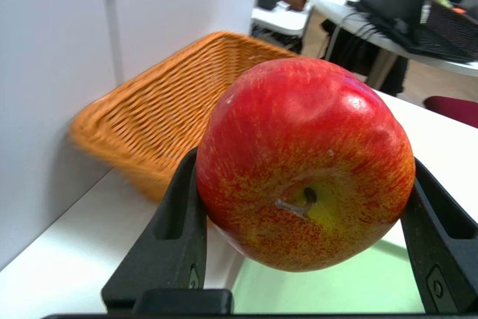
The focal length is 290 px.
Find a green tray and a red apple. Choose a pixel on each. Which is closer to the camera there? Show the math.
Green tray: at (367, 285), depth ≈ 27.8 cm
Red apple: at (306, 167), depth ≈ 8.1 cm
Depths: 8.1 < 27.8
Closer: red apple
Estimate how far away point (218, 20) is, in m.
0.433
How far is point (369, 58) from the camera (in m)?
1.224
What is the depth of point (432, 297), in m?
0.084
